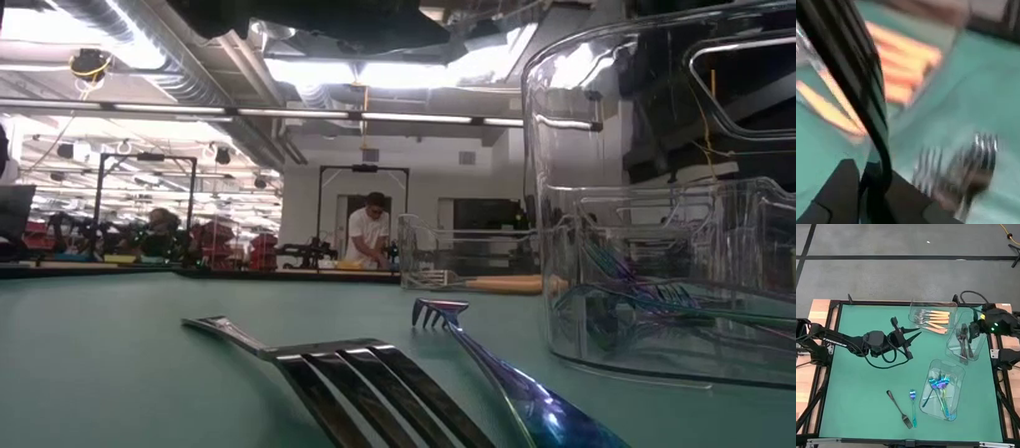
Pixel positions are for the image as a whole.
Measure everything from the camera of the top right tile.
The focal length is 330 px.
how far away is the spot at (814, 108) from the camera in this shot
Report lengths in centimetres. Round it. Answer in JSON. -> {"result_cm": 40}
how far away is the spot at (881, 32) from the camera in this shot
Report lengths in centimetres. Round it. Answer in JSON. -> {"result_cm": 44}
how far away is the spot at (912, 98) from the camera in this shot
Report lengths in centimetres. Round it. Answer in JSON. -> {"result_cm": 39}
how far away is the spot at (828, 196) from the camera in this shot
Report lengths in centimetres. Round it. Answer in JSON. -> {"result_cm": 7}
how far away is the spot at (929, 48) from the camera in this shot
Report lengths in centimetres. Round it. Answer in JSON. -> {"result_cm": 42}
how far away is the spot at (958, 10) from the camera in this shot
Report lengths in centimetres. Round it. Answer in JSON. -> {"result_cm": 44}
